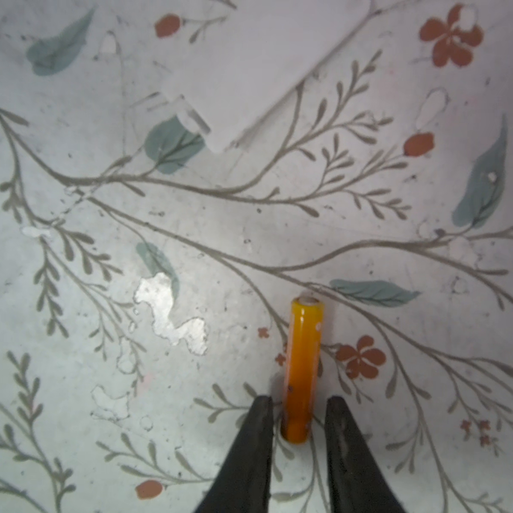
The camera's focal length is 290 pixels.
Prompt: The battery length in centimeters?
Response: I'd put the battery at 4.7 cm.

Prompt: For a two-finger grasp, how wide is the battery in centimeters?
Response: Somewhere near 1.0 cm.

